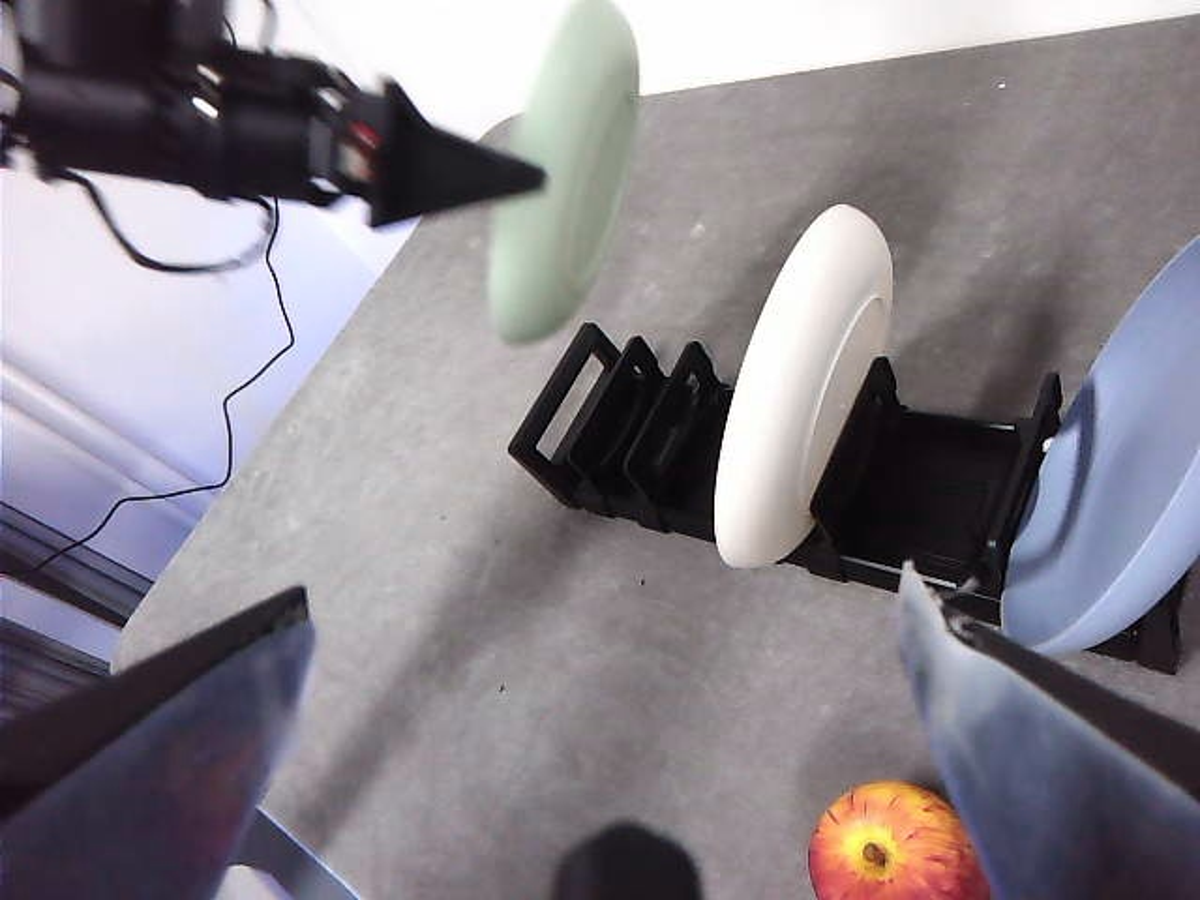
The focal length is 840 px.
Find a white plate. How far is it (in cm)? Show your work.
Position in the image: (818, 338)
Opposite edges: (727, 564), (868, 218)
Apparent size = √((868 - 727)² + (564 - 218)²) = 374 px
Physical size ≈ 18.3 cm
Distance from the camera = focal length · physical size / apparent size = 840 · 18.3 / 374 = 41.1 cm
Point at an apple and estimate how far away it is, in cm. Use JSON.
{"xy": [889, 842], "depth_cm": 35.3}
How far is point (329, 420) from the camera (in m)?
0.886
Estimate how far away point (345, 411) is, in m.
0.879
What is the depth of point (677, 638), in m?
0.533
